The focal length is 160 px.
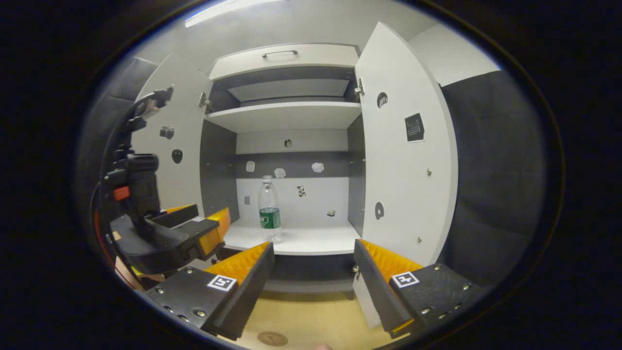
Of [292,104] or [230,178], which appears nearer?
[292,104]

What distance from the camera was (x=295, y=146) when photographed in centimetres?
62.7

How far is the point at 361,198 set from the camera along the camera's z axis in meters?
0.458

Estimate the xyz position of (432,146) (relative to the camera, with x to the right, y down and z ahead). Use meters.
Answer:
(0.146, -0.045, 0.142)

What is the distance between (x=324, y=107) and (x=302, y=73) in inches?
6.98

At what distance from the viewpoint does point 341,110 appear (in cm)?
42.4

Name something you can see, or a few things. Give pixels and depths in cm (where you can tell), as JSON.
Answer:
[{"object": "bottle", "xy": [268, 209], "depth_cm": 42.7}, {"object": "shelf", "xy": [301, 240], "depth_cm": 44.1}, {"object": "round brown coaster", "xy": [272, 337]}, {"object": "wooden table", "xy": [311, 321]}]

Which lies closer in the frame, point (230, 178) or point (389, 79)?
point (389, 79)

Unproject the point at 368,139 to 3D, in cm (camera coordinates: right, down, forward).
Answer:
(13.9, -11.0, 35.1)

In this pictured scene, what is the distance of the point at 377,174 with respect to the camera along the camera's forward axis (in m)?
0.312

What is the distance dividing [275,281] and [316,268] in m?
0.186

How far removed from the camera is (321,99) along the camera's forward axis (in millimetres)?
622

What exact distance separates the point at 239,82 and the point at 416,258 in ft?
2.279

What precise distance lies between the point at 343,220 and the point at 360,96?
0.531 meters

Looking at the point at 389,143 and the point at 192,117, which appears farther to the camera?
the point at 192,117

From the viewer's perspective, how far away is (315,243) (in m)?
0.421

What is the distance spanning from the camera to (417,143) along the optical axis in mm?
172

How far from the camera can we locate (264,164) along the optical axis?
0.623m
